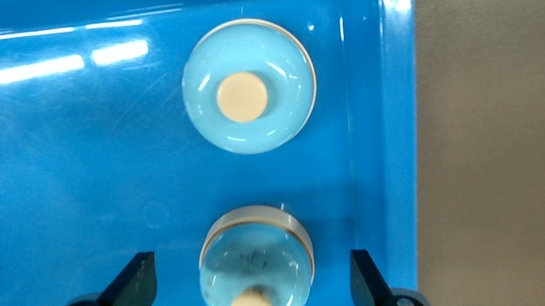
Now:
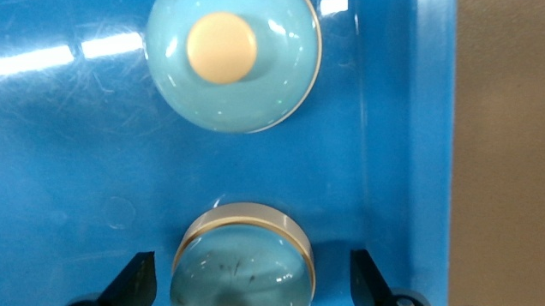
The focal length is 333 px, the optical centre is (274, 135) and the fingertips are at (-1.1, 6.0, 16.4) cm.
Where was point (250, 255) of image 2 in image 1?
[263, 247]
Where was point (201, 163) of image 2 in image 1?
[223, 174]
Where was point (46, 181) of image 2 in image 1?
[98, 190]
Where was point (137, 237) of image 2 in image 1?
[170, 234]
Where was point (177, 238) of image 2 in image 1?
[203, 235]
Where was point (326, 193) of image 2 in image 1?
[322, 196]
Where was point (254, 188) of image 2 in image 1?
[265, 193]
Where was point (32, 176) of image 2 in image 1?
[86, 185]
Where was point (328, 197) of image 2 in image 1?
[323, 199]
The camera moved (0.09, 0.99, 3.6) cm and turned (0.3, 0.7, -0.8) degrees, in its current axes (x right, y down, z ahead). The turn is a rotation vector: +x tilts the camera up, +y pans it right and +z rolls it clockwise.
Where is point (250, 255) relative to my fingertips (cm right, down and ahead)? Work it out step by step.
In image 1: (263, 247)
Lens distortion: small
With the camera's turn undone = (263, 247) rotated by (-0.3, -0.7, 0.8) degrees = (257, 249)
Shift in x = 257 - 250 = 7 px, too small to triangulate
Depth by eye ≈ 12.3 cm
Right of the camera = (x - centre x) × depth / focal length = (250 - 274) × 12.3 / 333 = -0.9 cm
Down from the camera = (y - centre y) × depth / focal length = (255 - 135) × 12.3 / 333 = 4.4 cm
Offset = (right, down, depth) - fingertips = (-0.9, 4.4, 12.3) - (-1.1, 6.0, 16.4) = (0.2, -1.6, -4.1) cm
Between the fingers? no
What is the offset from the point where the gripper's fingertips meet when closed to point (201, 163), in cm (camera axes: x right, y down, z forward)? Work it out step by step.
In image 1: (223, 174)
Lens distortion: small
With the camera's turn undone = (223, 174) rotated by (-0.3, -0.7, 0.8) degrees = (218, 175)
Shift in x = 218 - 201 = 17 px
Pixels from centre = 218 - 274 = -56 px
Depth = (focal length × move right - pixels from centre × move ahead) / shift = (333 × 0.09 - (-56) × 3.6) / 17 = (29.97 - (-201.6)) / 17 = 231.57 / 17 = 13.6 cm
Right of the camera = (x - centre x) × depth / focal length = (201 - 274) × 13.6 / 333 = -3.0 cm
Down from the camera = (y - centre y) × depth / focal length = (163 - 135) × 13.6 / 333 = 1.1 cm
Offset = (right, down, depth) - fingertips = (-3.0, 1.1, 13.6) - (-1.1, 6.0, 16.4) = (-1.9, -4.9, -2.8) cm
Between the fingers? no
